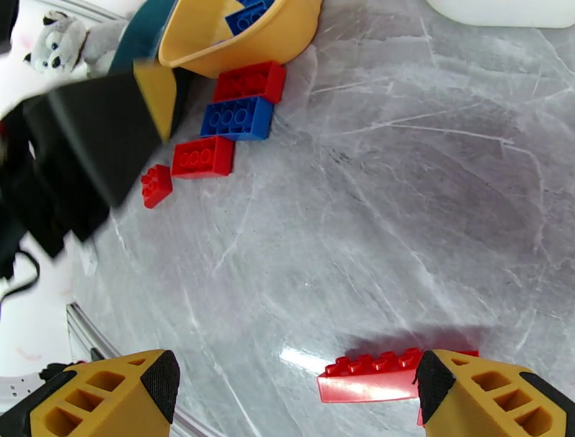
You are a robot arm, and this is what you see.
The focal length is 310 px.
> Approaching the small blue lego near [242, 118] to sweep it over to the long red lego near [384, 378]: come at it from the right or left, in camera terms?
left
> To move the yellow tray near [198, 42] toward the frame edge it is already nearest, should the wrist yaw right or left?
right
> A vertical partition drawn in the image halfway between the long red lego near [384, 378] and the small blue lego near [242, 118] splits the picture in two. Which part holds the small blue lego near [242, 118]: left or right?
left
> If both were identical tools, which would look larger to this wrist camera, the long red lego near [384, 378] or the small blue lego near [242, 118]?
the long red lego
